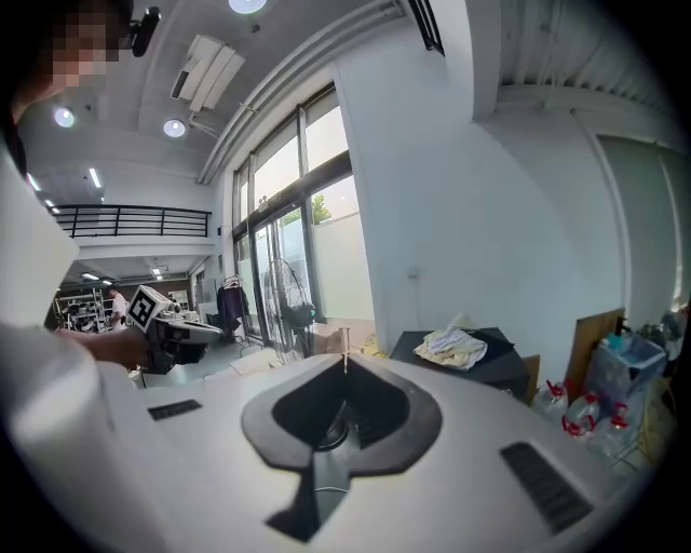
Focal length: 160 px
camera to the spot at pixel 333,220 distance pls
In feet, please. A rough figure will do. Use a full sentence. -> The range from the camera to the spot at pixel 333,220 is 7 feet.
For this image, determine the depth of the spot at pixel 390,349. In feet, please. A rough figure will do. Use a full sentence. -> Relative to the camera, the spot at pixel 390,349 sits at a depth of 4 feet.
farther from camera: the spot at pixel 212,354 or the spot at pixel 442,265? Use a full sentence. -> Between the spot at pixel 212,354 and the spot at pixel 442,265, the one lying at greater depth is the spot at pixel 212,354.
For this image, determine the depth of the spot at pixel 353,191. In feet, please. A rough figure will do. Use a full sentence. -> The spot at pixel 353,191 lies at roughly 6 feet from the camera.
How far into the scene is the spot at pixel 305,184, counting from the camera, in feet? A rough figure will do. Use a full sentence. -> Looking through the camera, the spot at pixel 305,184 is about 7 feet away.
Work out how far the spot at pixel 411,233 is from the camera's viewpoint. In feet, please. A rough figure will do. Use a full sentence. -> The spot at pixel 411,233 appears at a camera distance of 4 feet.
